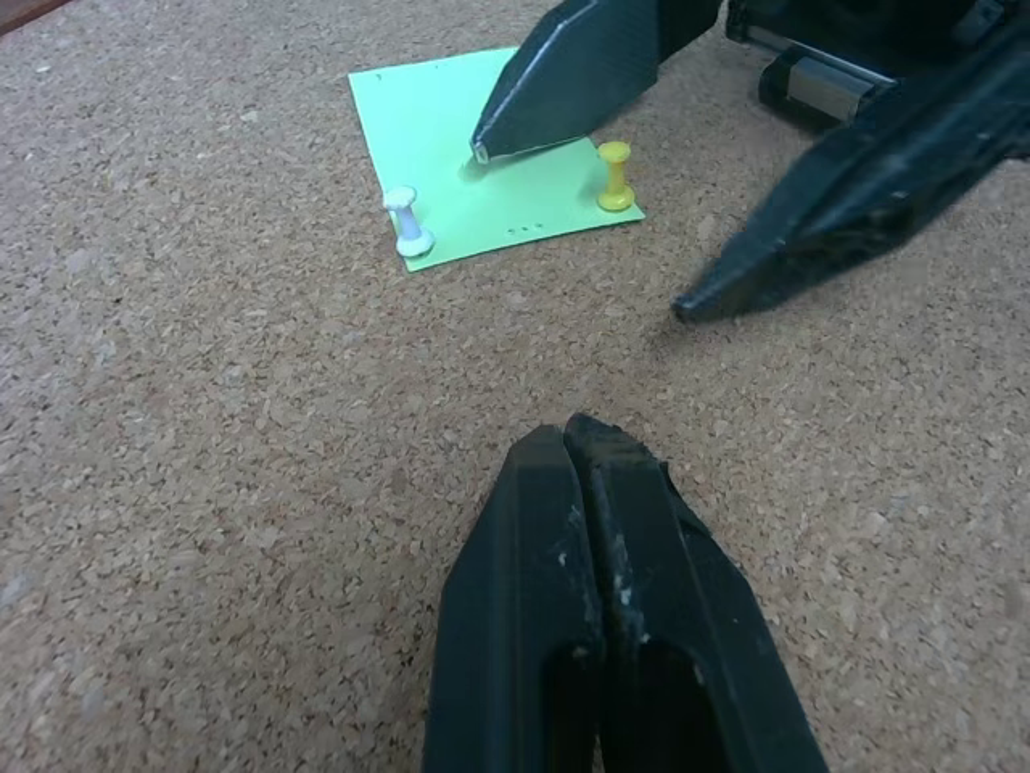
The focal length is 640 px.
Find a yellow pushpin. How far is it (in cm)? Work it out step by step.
Position in the image: (617, 197)
Edge pixels: (616, 142), (616, 211)
Apparent size = 211 - 142 = 69 px
Real size ≈ 1.4 cm
Depth = focal length · real size / apparent size = 640 · 1.4 / 69 = 13.0 cm
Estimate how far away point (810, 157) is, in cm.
10.0
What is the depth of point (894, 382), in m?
0.116
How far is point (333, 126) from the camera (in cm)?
15.1
